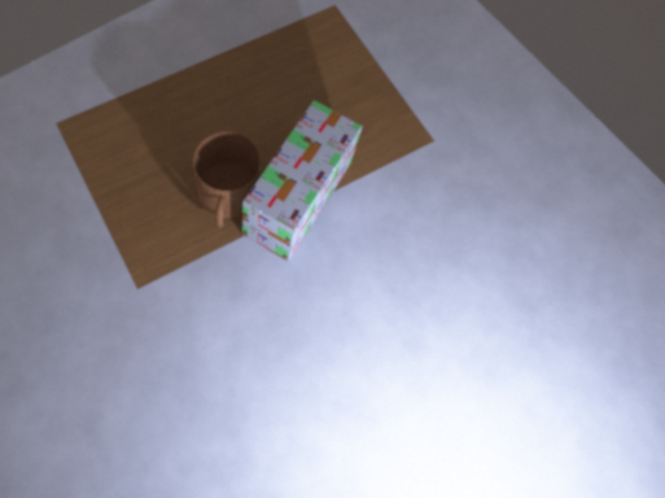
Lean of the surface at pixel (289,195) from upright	90°
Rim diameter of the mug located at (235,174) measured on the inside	9.2 centimeters
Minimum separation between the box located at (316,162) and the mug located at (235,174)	1.1 centimeters
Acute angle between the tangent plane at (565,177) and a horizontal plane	0°
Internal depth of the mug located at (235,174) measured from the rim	9.1 centimeters
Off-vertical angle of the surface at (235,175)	90°
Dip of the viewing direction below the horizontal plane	69°
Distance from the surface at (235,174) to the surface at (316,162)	16.6 centimeters
